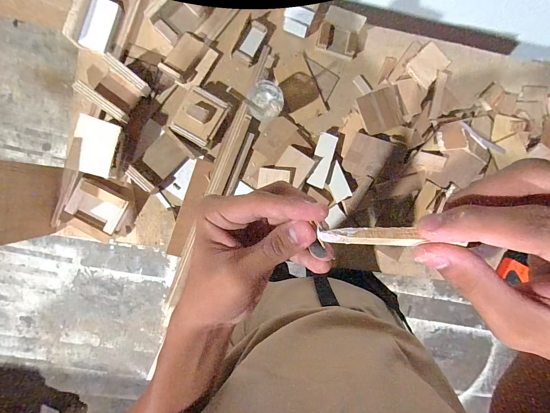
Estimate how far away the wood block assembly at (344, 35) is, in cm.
56.8
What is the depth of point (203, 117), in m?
0.52
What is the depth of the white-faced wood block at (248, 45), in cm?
55.9
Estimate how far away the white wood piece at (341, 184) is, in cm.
59.1
